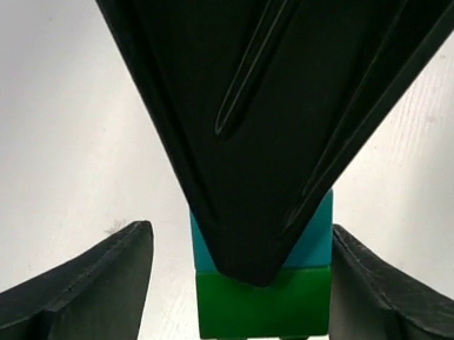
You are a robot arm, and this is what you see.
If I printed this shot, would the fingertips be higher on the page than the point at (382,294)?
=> Yes
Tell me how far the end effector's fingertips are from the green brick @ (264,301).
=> Approximately 1.5 inches
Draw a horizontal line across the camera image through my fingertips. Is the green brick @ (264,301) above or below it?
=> Below
